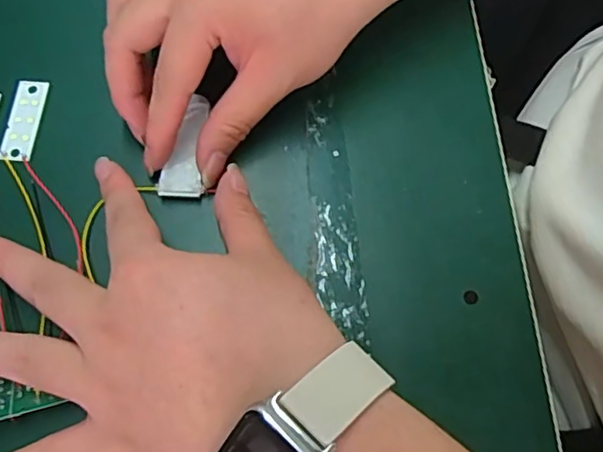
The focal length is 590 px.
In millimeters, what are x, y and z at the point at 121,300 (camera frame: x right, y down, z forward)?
(-66, 28, 215)

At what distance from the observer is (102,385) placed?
0.713 feet

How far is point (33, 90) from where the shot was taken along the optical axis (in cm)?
30.5

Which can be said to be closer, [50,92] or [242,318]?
[242,318]

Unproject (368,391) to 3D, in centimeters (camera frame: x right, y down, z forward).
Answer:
(2.2, 5.3, 19.0)

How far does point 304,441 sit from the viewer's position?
173mm

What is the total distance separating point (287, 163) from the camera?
29.3 centimetres

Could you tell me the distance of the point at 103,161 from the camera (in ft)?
0.94

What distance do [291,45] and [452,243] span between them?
118 millimetres

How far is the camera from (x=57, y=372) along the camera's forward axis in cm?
22.5

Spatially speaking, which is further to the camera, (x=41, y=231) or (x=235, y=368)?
(x=41, y=231)

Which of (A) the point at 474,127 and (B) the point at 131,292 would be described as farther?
(A) the point at 474,127

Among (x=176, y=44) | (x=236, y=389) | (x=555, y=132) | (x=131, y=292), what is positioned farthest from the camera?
(x=555, y=132)

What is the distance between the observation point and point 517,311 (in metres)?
0.27

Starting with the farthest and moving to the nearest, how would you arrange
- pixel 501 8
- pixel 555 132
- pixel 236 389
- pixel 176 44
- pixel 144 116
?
pixel 501 8 > pixel 555 132 > pixel 144 116 > pixel 176 44 > pixel 236 389

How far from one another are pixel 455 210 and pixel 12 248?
0.20 meters

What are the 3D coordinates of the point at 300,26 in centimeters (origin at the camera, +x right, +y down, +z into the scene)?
(-0.1, -8.6, 25.5)

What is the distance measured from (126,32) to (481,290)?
0.650 ft

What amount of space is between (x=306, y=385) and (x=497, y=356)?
11.3 centimetres

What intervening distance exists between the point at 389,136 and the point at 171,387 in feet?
0.54

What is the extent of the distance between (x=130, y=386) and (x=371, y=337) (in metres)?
0.11

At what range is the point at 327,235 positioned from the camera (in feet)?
0.92

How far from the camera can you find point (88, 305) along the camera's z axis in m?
0.23
